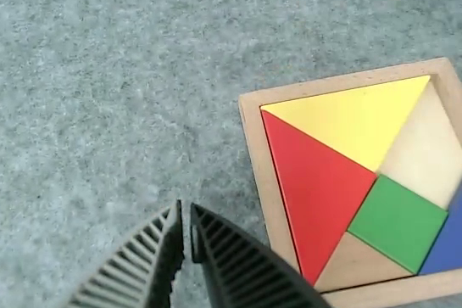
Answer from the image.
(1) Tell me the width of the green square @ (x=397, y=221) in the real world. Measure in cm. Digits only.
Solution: 3.5
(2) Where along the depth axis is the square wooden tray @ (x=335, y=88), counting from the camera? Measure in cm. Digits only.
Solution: 19.7
